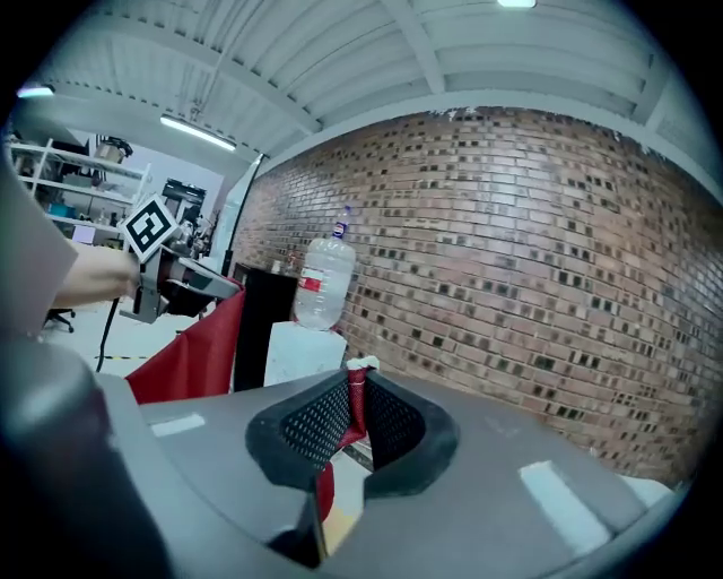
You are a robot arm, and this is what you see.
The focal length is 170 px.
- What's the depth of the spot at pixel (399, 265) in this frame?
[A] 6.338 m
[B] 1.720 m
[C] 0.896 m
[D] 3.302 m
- C
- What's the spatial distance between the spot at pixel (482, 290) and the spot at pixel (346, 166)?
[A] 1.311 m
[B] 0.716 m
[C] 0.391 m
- A
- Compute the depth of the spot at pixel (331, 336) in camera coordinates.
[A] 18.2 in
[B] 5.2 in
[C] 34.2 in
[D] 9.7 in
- C
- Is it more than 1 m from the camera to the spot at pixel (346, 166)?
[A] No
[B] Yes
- B
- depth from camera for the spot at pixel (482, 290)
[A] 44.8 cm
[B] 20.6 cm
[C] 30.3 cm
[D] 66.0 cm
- D
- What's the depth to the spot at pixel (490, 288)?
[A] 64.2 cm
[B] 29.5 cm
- A
